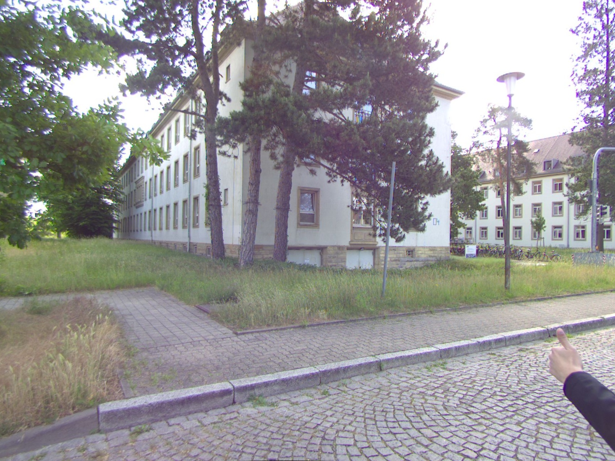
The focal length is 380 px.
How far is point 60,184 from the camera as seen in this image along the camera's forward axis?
5529 millimetres

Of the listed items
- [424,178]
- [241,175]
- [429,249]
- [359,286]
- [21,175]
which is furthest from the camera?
[429,249]

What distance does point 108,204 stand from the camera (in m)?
46.7

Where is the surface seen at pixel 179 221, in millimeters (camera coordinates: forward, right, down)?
(30048, -10382, -713)

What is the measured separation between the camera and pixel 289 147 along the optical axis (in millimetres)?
10727

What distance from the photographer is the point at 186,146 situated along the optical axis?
28472 mm

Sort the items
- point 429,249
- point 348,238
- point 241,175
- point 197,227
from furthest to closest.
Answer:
point 429,249 > point 197,227 > point 348,238 > point 241,175

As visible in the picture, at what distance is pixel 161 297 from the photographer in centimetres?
817

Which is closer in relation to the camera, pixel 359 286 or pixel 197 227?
pixel 359 286

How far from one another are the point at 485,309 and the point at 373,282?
2.35 meters

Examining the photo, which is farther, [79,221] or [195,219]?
[79,221]

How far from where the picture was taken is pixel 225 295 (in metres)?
7.80

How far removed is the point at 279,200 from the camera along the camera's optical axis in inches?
650

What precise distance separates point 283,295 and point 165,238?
29.3 m

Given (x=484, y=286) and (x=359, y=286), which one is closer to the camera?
(x=359, y=286)

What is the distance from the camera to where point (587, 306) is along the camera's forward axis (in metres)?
8.85

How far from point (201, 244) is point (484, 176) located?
195 ft

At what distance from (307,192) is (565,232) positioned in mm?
51710

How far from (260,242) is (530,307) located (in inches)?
554

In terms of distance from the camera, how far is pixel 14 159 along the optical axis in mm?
4854

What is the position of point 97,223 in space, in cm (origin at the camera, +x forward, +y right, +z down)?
(4445, -2542, -84)

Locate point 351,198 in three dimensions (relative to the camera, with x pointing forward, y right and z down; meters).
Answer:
(19.33, 2.19, -1.54)

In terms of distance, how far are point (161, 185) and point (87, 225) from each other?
1528 cm
